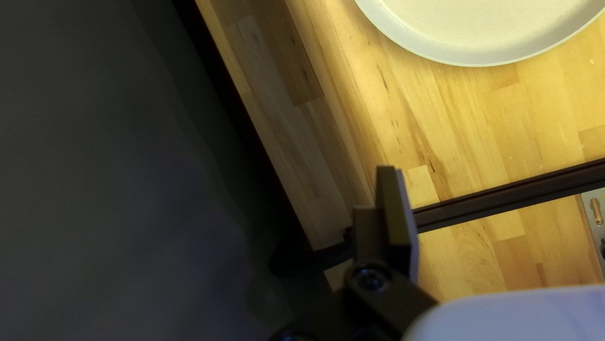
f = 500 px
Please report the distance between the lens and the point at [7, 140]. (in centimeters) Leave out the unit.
39.2

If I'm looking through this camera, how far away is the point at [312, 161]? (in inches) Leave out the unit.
20.3

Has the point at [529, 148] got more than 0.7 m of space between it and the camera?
no

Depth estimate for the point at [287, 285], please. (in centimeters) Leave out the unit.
67.7

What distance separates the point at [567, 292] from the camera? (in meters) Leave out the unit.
0.074

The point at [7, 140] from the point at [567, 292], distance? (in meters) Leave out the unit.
0.415

